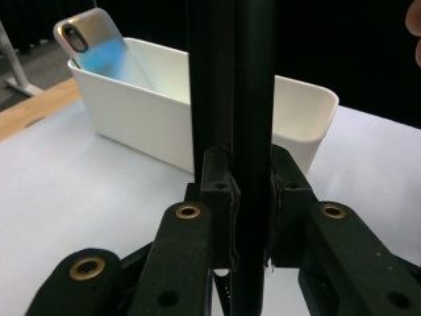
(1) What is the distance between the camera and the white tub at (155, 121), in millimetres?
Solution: 291 mm
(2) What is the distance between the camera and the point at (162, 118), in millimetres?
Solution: 281 mm
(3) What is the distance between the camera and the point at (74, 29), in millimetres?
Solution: 310 mm
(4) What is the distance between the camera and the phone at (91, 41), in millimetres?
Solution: 324 mm
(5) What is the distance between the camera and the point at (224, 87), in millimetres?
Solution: 118 mm
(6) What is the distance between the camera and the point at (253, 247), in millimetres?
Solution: 87 mm
